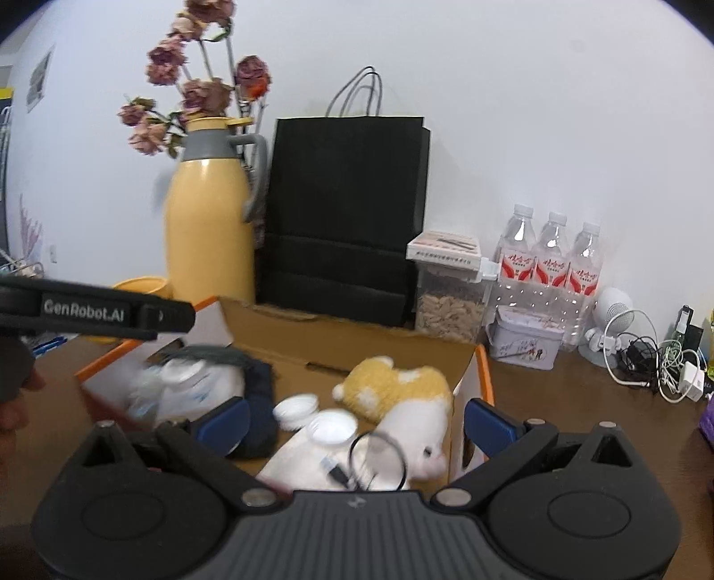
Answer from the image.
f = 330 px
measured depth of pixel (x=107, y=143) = 0.727 m
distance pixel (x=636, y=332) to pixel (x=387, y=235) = 0.497 m
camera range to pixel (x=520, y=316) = 0.462 m
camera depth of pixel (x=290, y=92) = 0.535 m
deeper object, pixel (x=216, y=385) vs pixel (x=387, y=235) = pixel (x=387, y=235)
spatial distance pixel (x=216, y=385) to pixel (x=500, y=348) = 0.383 m
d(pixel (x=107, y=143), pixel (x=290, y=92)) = 0.713 m
